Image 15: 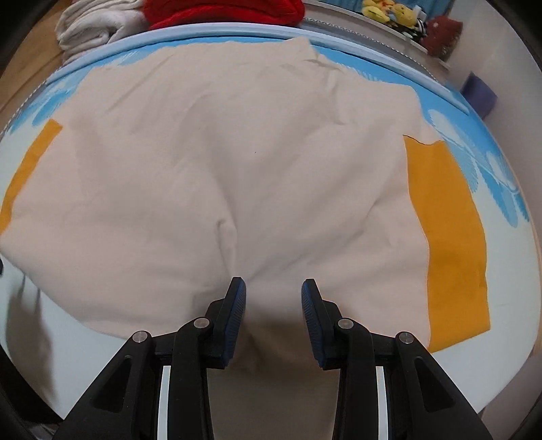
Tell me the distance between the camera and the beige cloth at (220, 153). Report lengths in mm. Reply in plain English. I'd estimate 157 millimetres.
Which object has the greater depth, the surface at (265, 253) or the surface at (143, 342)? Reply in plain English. Looks like the surface at (265, 253).
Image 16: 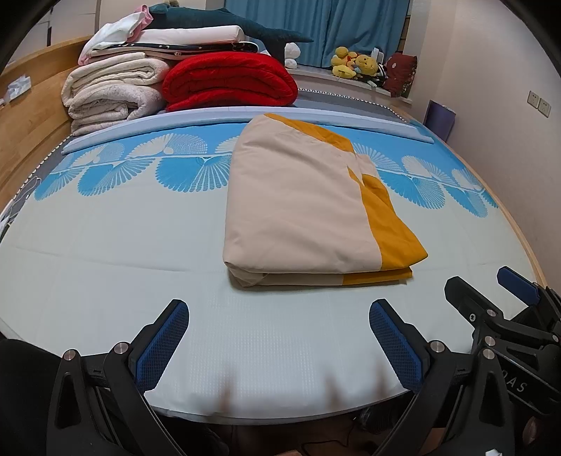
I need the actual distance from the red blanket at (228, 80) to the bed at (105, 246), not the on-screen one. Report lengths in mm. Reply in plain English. Estimated: 758 millimetres.
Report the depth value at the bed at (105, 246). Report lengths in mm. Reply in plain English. 303 millimetres from the camera.
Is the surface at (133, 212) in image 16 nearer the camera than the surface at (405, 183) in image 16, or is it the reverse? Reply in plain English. I'd say the surface at (133, 212) in image 16.
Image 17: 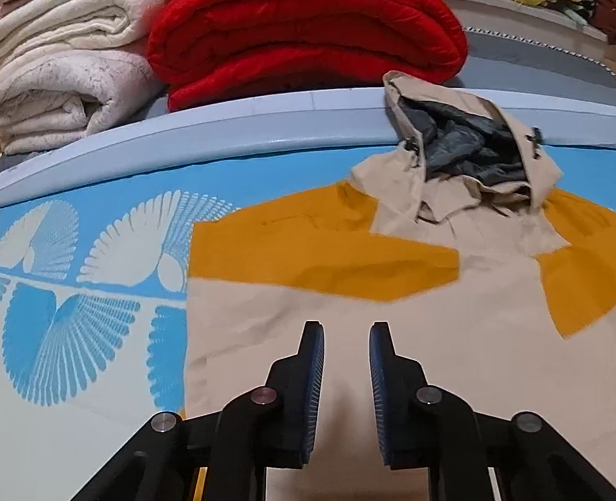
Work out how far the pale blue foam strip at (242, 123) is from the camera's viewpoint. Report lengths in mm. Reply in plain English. Looks like 480 millimetres.
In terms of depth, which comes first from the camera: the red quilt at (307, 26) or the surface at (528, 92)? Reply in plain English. The red quilt at (307, 26), by the look of it.
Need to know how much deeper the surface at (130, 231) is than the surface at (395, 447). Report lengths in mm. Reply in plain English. That's about 334 millimetres.
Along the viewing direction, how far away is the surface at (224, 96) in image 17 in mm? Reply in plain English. 538 millimetres, roughly.
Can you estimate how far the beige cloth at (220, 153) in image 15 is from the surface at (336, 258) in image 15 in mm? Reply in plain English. My estimate is 119 millimetres.
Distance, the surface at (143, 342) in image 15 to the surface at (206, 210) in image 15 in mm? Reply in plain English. Best guess: 96 millimetres.
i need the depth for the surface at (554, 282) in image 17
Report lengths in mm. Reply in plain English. Depth: 275 millimetres.
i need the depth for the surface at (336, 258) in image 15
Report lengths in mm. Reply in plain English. I'd estimate 138 millimetres.
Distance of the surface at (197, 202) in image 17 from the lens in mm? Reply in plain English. Somewhere near 420 millimetres.
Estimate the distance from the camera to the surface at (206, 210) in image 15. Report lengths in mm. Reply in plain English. The depth is 138 millimetres.
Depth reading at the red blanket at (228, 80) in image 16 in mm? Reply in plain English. Close to 714 millimetres.
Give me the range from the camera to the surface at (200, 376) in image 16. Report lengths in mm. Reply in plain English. Roughly 194 millimetres.
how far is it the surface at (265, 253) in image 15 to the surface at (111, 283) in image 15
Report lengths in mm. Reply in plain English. Estimated: 114 millimetres.
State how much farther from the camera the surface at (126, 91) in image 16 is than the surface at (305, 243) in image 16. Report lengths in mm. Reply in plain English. 330 millimetres, approximately.
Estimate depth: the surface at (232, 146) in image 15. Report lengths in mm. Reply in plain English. Around 158 millimetres.
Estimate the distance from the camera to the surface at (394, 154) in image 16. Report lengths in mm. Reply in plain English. About 694 millimetres.
